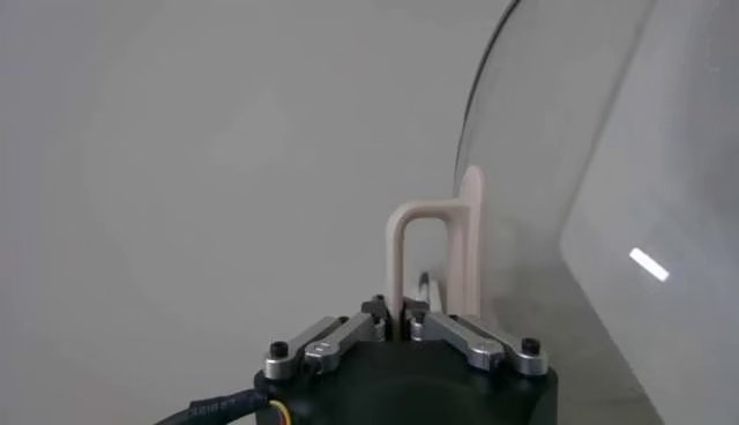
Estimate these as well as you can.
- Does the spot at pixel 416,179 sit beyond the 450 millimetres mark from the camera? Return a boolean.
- true
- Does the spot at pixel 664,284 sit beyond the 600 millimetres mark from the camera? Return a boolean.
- false
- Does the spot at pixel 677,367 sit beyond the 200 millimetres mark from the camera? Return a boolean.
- true
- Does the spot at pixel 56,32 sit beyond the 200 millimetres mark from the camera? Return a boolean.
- true
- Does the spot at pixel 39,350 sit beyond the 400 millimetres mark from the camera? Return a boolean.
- true
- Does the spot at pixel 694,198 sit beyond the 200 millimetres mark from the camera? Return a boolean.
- true
